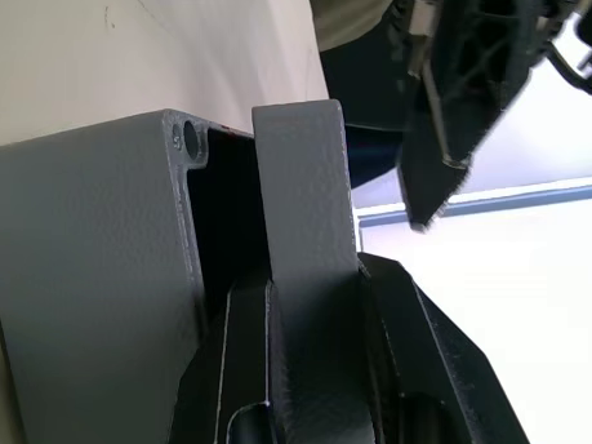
Q1. Is the lid at 303,194 at a shallower depth than the spot at 421,367?
A1. No

Q2. what depth is the box at 92,298 at
Report lengths in inches. Answer in a sentence.
A2. I'd estimate 3.7 in.

Q3. What is the Euclidean distance between the lid at 303,194 and the spot at 72,312 in inches? Answer in a sentence.
A3. The distance is about 1.9 in.

Q4. How much distance lies between the spot at 16,185 and the spot at 421,367, point to point in inches? Tell me briefly.
A4. Approximately 3.1 in.

Q5. Which of the spot at 570,13 or the spot at 314,205 is the shorter distance from the camera? Answer in a sentence.
A5. The nearer one is the spot at 314,205.

Q6. Based on this photo, what's the distance between the box at 92,298 and the spot at 137,164 in inches? Tell me briefly.
A6. roughly 1.1 in

Q7. distance from camera to the spot at 16,185 in inches? Answer in a sentence.
A7. It's roughly 3.6 in from the lens.

Q8. How far from the spot at 570,13 is the spot at 468,90 in inches? Tell me briefly.
A8. approx 3.0 in

